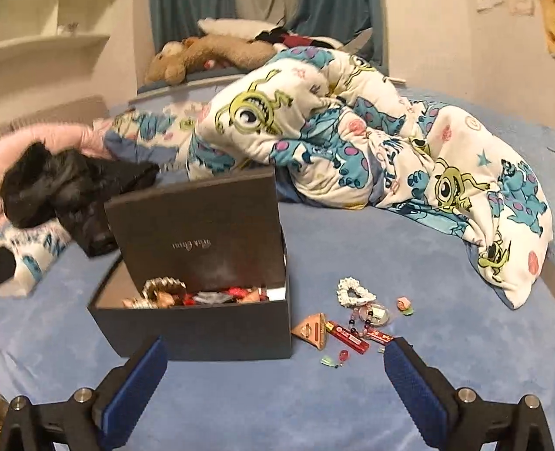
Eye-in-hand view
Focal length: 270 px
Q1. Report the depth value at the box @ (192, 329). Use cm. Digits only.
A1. 33

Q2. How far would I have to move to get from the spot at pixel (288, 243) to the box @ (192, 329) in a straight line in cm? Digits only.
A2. 37

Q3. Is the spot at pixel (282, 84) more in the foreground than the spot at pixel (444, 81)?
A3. yep

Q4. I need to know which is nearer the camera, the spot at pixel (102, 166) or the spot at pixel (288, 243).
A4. spot at pixel (288, 243)

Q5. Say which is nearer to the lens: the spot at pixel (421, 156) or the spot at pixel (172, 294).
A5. spot at pixel (172, 294)

